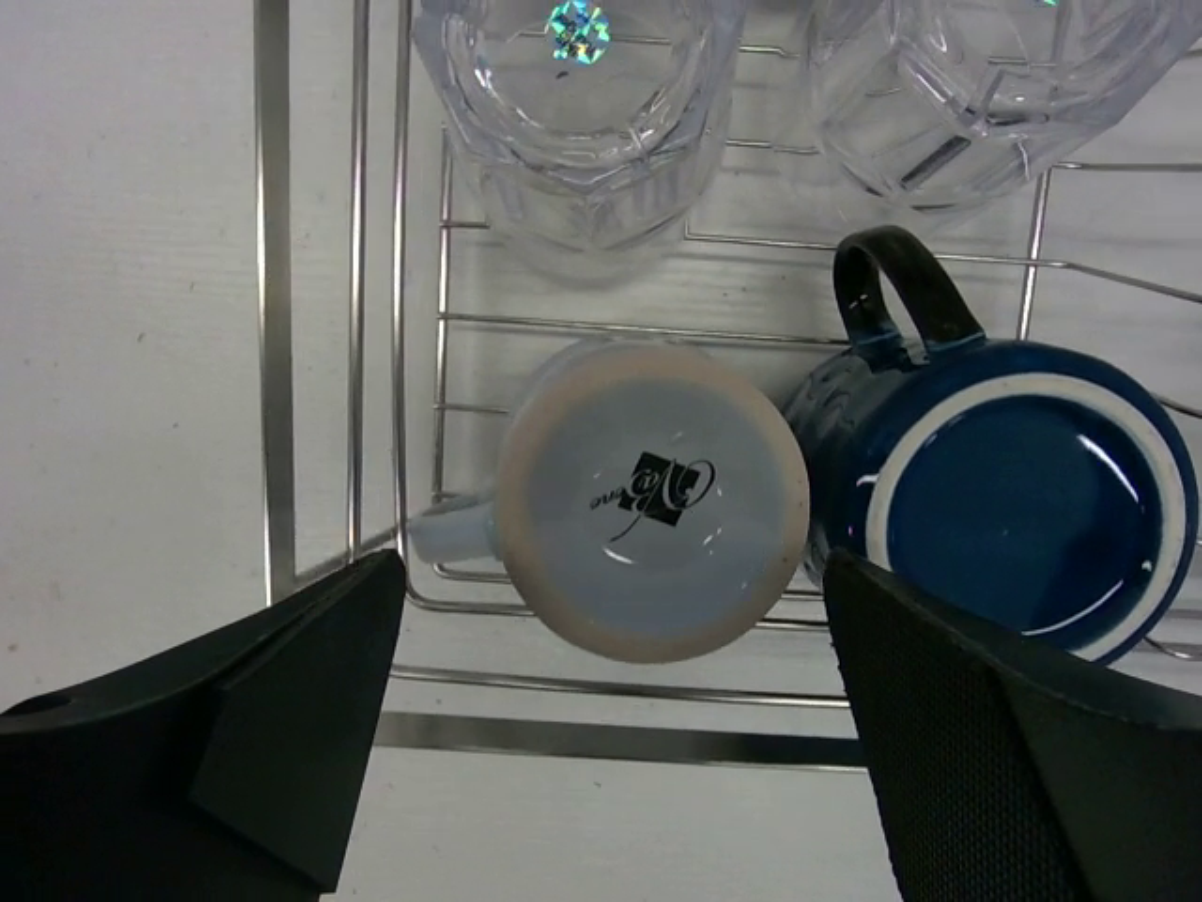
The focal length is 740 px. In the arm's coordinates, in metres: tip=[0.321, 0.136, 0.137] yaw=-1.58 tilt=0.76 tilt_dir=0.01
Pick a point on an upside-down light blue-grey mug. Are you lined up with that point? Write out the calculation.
Upside-down light blue-grey mug: at (648, 498)
Spot straight below the gripper: (609, 547)
Offset right in the picture ≈ 0.008 m
Offset up in the picture ≈ 0.010 m
Picture right, in the arm's axes = (cos(yaw), sin(yaw)) = (cos(-1.58), sin(-1.58)) = (-0.009, -1.000)
Picture up, in the arm's axes = (-sin(yaw), cos(yaw)) = (1.000, -0.009)
Move = offset right * picture right + offset up * picture up = 0.008 * (-0.009, -1.000) + 0.010 * (1.000, -0.009) = (0.010, -0.008) m
New position = tip + move = (0.321, 0.136) + (0.010, -0.008) = (0.331, 0.128) m
Distance to move = sqrt(0.010^2 + (-0.008)^2) = 0.013 m
Lined up (within 0.02 m)? 0.013 < 0.02, so yes
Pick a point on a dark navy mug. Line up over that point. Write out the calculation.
Dark navy mug: at (1024, 498)
Spot straight below the gripper: (609, 547)
Offset right in the picture ≈ 0.092 m
Offset up in the picture ≈ 0.009 m
Picture right, in the arm's axes = (cos(yaw), sin(yaw)) = (cos(-1.58), sin(-1.58)) = (-0.009, -1.000)
Picture up, in the arm's axes = (-sin(yaw), cos(yaw)) = (1.000, -0.009)
Move = offset right * picture right + offset up * picture up = 0.092 * (-0.009, -1.000) + 0.009 * (1.000, -0.009) = (0.008, -0.092) m
New position = tip + move = (0.321, 0.136) + (0.008, -0.092) = (0.329, 0.044) m
Distance to move = sqrt(0.008^2 + (-0.092)^2) = 0.092 m
Lined up before moving (within 0.02 m)? 0.092 >= 0.02, so no
